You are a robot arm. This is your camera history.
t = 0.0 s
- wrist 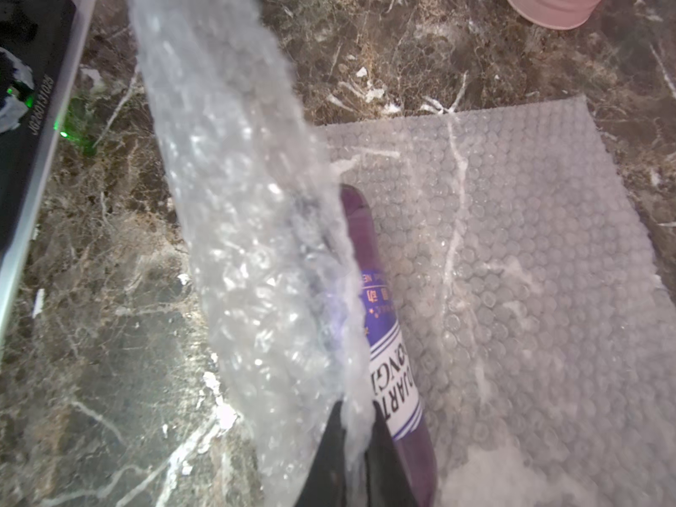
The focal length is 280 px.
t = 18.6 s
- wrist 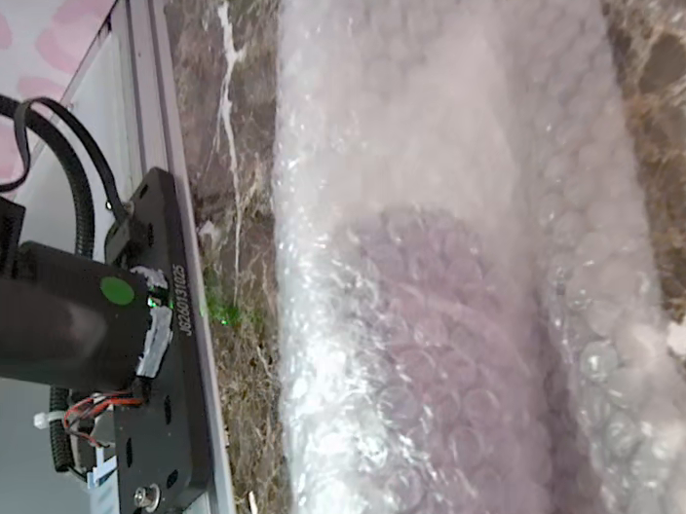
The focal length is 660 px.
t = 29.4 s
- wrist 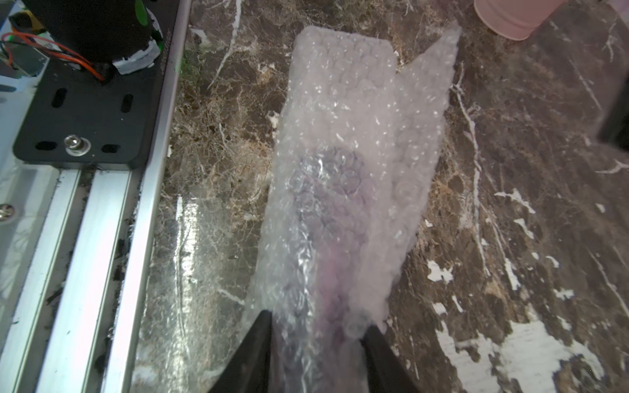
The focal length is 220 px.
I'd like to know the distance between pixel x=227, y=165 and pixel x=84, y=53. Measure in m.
0.111 m
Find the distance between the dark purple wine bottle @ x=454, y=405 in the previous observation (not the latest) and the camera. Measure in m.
0.153 m
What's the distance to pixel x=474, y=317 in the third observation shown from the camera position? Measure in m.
0.165 m
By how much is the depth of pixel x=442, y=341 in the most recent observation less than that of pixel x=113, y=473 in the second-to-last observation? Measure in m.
0.248 m
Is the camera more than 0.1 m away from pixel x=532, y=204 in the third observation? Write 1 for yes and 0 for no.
1
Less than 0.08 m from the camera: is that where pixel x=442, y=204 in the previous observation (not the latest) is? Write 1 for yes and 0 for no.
0
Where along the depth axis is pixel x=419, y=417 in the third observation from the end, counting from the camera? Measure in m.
0.115 m
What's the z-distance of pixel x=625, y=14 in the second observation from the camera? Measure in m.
0.206 m
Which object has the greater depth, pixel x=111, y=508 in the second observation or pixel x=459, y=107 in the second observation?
pixel x=111, y=508 in the second observation
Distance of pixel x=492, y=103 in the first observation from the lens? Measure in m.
0.227 m
